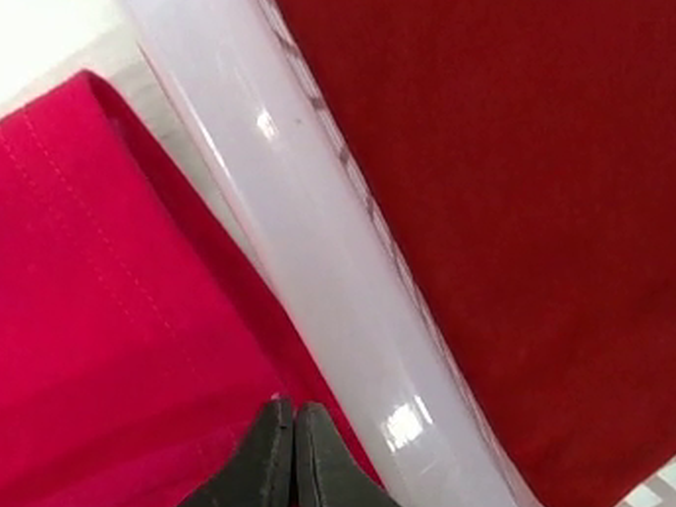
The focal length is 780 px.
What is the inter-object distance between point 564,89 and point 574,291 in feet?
0.159

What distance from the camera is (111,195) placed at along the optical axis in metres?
0.186

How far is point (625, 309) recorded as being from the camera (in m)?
0.188

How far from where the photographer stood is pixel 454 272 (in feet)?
0.605

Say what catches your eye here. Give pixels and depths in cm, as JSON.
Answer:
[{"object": "darker red shirt", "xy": [602, 101], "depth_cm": 19.3}]

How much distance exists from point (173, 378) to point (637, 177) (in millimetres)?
123

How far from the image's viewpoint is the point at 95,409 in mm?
184

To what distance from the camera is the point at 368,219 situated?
181 millimetres

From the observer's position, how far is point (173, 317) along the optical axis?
0.618ft

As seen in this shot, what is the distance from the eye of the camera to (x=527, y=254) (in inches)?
7.36

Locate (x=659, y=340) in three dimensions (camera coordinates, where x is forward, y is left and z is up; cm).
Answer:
(18.6, -7.7, -2.1)

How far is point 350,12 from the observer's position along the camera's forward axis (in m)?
0.181

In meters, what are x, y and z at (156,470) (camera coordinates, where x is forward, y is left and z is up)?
(0.186, 0.045, -0.054)

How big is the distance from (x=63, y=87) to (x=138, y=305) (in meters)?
0.054

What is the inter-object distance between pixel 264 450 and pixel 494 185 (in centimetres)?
10.0
